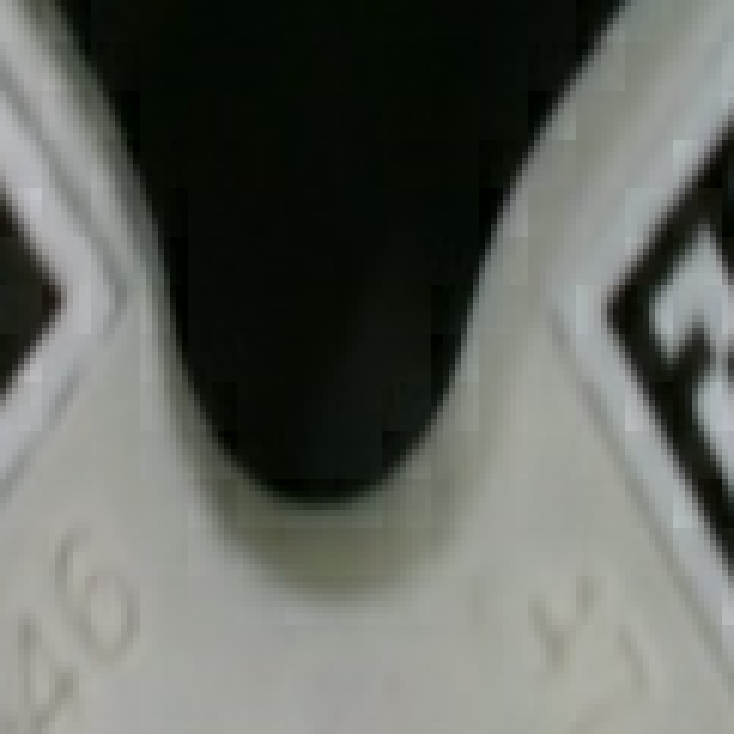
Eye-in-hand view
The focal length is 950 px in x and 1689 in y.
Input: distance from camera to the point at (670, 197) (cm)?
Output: 6.6 cm.
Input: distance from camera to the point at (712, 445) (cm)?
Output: 6.9 cm.
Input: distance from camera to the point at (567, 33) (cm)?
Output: 10.6 cm.
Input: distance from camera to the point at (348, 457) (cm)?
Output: 11.2 cm.
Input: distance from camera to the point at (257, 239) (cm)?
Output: 10.5 cm.
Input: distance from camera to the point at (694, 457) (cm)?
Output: 6.9 cm.
